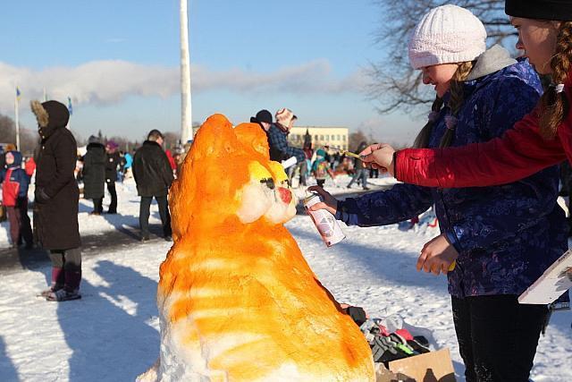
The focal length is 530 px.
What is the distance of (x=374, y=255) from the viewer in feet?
26.2

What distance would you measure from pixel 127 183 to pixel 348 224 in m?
20.3

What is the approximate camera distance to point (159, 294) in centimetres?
210

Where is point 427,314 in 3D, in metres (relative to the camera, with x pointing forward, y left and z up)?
(4.96, -1.32, -1.15)

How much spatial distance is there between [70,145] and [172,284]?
3861mm

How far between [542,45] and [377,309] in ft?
12.8

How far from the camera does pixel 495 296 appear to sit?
1.95 meters

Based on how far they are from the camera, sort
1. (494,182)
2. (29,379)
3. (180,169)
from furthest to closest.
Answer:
(29,379) → (180,169) → (494,182)

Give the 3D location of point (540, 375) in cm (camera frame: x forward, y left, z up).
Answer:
(358, -172, -124)

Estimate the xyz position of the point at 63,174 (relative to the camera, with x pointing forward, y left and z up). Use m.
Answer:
(5.31, 2.22, 0.16)

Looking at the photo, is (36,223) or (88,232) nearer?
(36,223)

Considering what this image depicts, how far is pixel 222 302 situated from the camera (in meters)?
1.87

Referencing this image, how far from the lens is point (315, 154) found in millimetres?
26219

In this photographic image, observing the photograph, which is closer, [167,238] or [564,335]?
[564,335]

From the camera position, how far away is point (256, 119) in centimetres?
680

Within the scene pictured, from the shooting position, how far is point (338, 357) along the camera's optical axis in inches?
75.8

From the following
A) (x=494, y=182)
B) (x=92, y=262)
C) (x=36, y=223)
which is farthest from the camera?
(x=92, y=262)

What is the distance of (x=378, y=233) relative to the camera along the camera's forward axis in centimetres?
998

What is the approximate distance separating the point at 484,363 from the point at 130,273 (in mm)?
5964

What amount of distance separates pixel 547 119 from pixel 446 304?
4.03m

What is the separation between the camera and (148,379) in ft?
7.22

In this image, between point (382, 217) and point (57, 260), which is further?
point (57, 260)

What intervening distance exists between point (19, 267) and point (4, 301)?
75.7 inches
